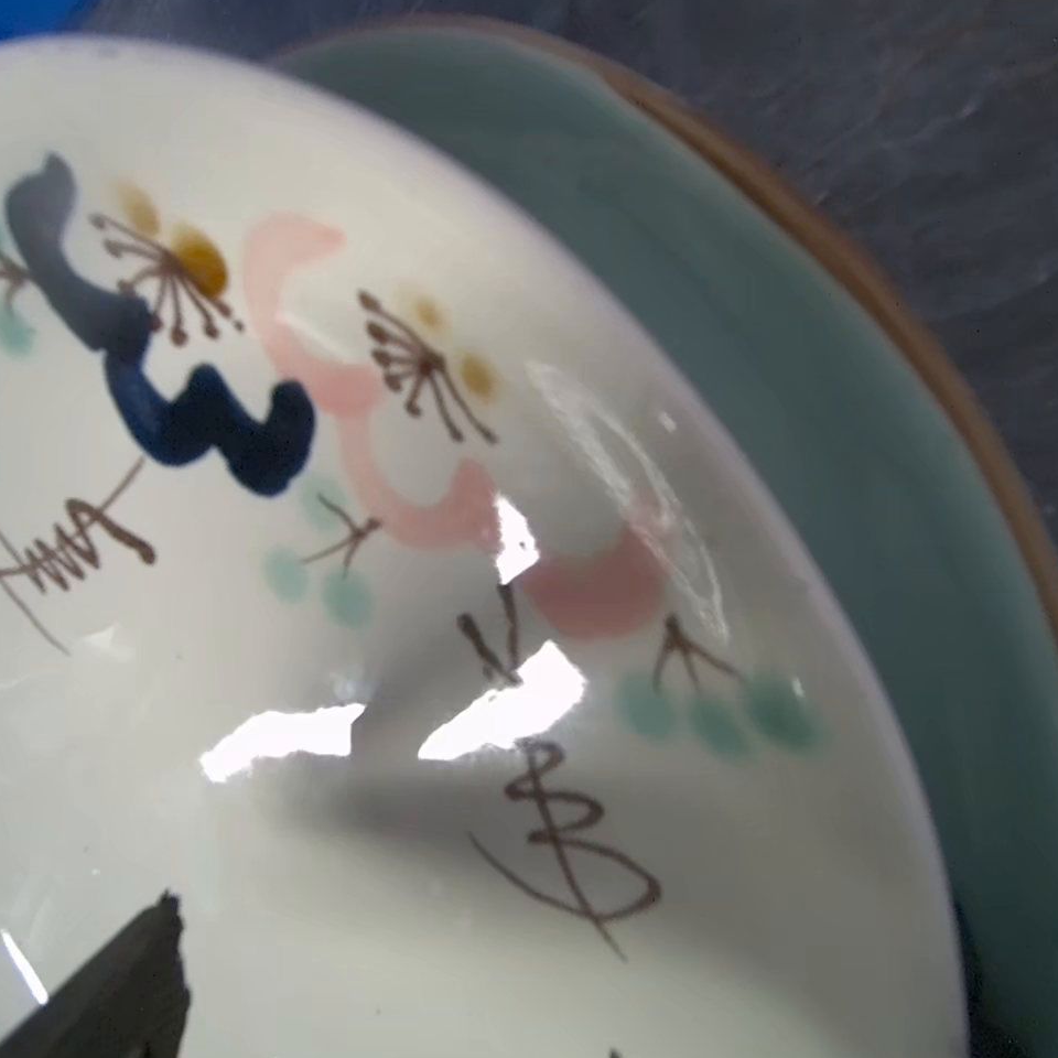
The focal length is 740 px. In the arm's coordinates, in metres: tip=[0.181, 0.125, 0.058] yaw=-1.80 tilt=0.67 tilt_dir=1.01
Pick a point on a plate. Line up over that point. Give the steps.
Plate: at (352, 569)
Spot straight below the gripper: (493, 948)
Error right in the image ≈ -0.018 m
Error up in the image ≈ 0.045 m
Image right, in the arm's axes = (cos(yaw), sin(yaw)) = (cos(-1.80), sin(-1.80)) = (-0.227, -0.974)
Image up, in the arm's axes = (-sin(yaw), cos(yaw)) = (0.974, -0.227)
Move = error right · image right + error up · image up = -0.018 · (-0.227, -0.974) + 0.045 · (0.974, -0.227) = (0.048, 0.007) m
Target = tip + move = (0.181, 0.125) + (0.048, 0.007) = (0.229, 0.132) m
Length of the move = √(0.048² + 0.007²) = 0.049 m
Lined up already (within 0.02 m)? 0.049 ≥ 0.02, so no
